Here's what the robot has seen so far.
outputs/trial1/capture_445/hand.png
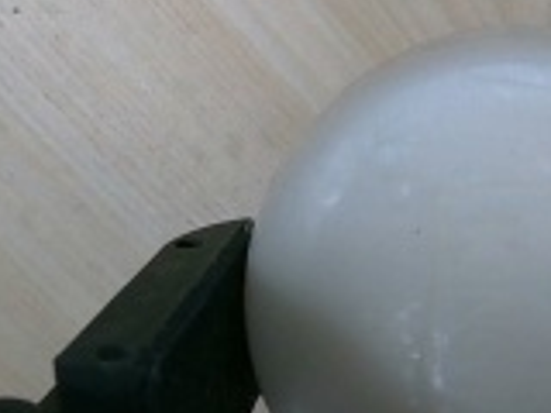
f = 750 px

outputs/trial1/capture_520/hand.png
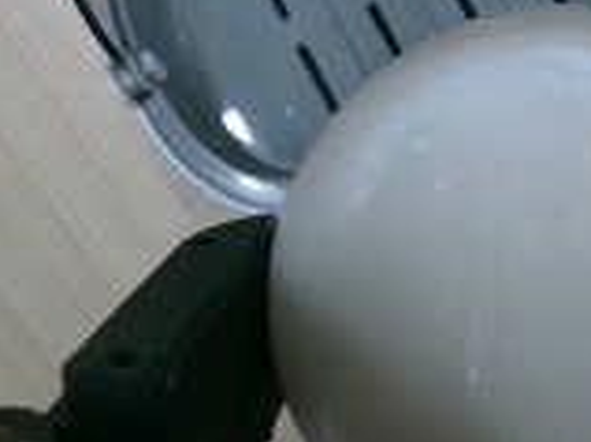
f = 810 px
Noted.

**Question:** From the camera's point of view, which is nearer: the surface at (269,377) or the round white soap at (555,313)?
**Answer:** The round white soap at (555,313) sits closer.

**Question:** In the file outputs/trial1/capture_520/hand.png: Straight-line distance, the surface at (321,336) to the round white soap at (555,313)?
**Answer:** Approximately 0.023m.

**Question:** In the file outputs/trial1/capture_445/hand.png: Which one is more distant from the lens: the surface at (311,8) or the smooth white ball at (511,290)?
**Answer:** My answer is the surface at (311,8).

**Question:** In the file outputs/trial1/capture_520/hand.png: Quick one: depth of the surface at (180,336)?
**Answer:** Roughly 0.072m.

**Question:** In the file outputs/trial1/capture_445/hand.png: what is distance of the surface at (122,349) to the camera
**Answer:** Around 0.070m.

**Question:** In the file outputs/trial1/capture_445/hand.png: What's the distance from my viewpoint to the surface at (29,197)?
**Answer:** Roughly 0.199m from the viewpoint.

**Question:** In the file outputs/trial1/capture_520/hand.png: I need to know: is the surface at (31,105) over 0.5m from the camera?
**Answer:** No

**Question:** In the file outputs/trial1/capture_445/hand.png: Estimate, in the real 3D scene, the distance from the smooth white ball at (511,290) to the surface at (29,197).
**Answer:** 0.153m or so.

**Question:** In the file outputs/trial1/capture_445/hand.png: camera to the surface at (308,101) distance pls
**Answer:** The camera is 0.182m from the surface at (308,101).

